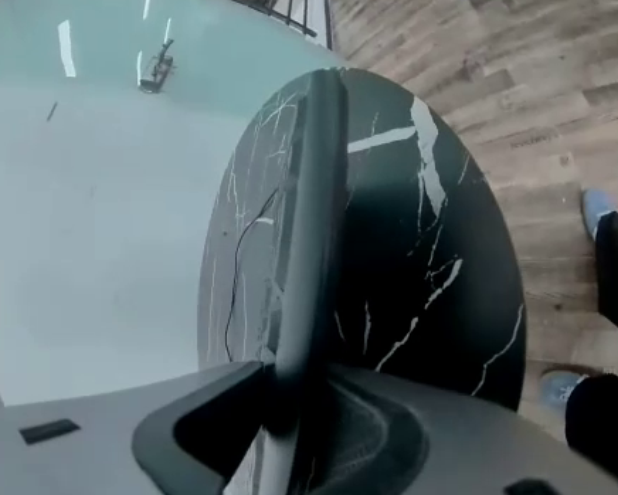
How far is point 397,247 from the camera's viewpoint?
0.368ft

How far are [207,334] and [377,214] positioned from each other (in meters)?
0.55

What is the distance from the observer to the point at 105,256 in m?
0.53

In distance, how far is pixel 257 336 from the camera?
257 mm

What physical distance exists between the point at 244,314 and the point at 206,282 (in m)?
0.36

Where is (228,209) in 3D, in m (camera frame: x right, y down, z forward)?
(-0.184, -0.091, 0.471)

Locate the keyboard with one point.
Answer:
[311,209]

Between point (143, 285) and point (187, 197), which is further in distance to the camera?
point (187, 197)

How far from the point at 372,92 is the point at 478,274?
0.462 ft

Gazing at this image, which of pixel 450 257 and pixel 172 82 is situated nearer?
pixel 450 257

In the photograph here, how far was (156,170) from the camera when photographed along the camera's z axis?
2.109 feet

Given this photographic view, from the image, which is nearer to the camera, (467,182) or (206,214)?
(467,182)

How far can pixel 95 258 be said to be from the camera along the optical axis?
50.7 centimetres

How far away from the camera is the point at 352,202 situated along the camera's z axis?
14.6 centimetres

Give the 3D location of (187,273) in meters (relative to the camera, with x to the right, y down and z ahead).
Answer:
(-0.434, 0.090, 0.690)

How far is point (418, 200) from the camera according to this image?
0.10 m

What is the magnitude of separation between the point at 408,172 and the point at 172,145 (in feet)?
2.87

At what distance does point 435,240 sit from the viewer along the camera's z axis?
0.10 meters
